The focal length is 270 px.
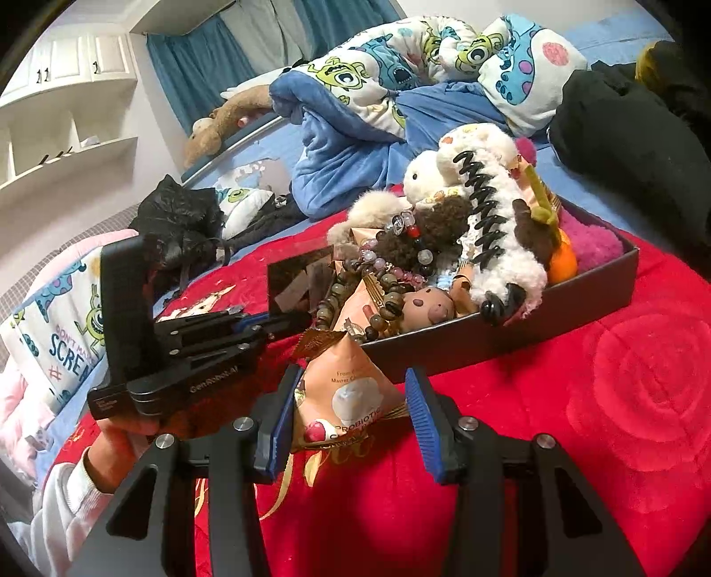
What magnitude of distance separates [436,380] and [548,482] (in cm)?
10.3

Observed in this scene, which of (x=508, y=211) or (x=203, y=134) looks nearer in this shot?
(x=508, y=211)

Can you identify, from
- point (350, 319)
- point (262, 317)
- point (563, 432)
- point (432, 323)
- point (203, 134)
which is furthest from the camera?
point (203, 134)

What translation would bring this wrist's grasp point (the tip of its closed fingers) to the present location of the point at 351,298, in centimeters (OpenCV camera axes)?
(-0.3, -3.8, 4.0)

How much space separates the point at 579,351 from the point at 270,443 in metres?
0.15

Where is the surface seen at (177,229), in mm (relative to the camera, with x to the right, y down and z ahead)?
(-742, -301, 948)

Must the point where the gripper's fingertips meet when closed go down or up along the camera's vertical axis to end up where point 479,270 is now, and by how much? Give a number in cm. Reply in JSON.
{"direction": "up", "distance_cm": 4.9}

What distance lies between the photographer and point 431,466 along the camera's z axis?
68 mm

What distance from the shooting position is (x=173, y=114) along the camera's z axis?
116.9 cm

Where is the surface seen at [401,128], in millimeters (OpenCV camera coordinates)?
(137, -510, 682)

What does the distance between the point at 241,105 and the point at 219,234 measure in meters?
0.66

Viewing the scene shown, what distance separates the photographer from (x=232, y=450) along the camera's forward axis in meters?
0.06

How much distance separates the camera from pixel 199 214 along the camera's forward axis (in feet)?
3.54

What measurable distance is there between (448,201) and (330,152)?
0.70 metres

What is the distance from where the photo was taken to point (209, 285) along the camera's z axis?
655 mm

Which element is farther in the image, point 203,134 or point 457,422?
point 203,134

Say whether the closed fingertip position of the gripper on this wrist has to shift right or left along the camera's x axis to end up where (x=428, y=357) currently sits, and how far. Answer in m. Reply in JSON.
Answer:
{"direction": "right", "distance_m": 0.039}

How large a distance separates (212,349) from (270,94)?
0.93 metres

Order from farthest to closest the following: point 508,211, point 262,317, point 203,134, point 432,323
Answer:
1. point 203,134
2. point 262,317
3. point 432,323
4. point 508,211

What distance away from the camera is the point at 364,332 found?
0.517 ft

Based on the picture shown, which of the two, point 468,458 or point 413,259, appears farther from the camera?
point 413,259

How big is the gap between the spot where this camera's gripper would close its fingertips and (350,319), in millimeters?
43

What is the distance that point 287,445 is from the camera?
81mm

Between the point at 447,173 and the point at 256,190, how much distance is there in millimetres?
1261

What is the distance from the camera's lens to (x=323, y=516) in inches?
3.89

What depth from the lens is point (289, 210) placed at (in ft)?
3.19

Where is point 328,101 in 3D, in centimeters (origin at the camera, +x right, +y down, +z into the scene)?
(-7.3, -55.7, 61.4)
